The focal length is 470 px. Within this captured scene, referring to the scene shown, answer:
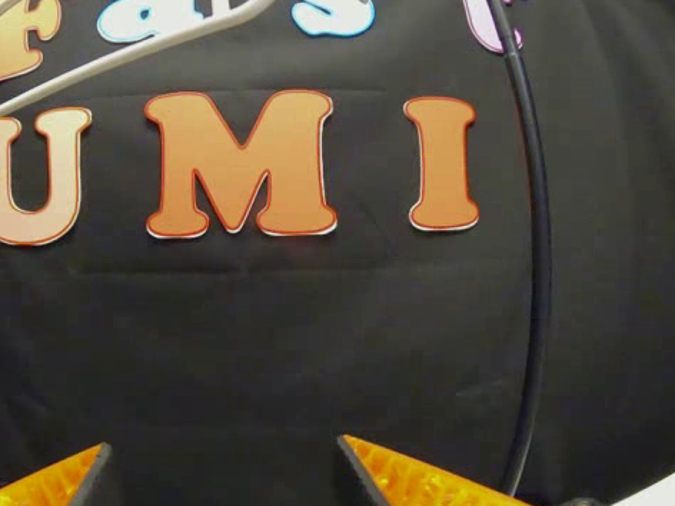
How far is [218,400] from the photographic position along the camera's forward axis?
90.0 cm

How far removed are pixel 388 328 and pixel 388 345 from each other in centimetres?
4.2

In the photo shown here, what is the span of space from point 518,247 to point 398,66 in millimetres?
520

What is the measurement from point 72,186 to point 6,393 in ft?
1.978

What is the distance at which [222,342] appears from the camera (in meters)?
0.893

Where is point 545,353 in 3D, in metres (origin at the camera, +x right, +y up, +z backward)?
(0.197, -0.102, -0.379)

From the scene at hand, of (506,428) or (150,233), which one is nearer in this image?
(150,233)

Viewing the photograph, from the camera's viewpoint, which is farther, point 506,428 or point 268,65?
point 506,428

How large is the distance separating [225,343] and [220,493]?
445mm

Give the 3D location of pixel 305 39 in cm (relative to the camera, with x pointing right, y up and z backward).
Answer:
(-4.3, 52.0, -88.6)

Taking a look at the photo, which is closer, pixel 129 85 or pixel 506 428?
pixel 129 85

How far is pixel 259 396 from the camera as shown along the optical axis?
91.3cm

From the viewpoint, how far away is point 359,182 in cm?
91.7

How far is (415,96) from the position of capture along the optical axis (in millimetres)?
930

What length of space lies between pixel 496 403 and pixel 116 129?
1.113 m

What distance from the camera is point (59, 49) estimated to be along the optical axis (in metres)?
0.793

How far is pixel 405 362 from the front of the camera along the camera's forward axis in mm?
955

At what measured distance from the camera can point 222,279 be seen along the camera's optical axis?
88.4 centimetres

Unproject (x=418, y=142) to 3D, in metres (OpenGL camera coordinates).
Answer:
(0.181, 0.259, -0.934)

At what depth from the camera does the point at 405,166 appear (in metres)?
0.931

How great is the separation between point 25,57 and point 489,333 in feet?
4.232
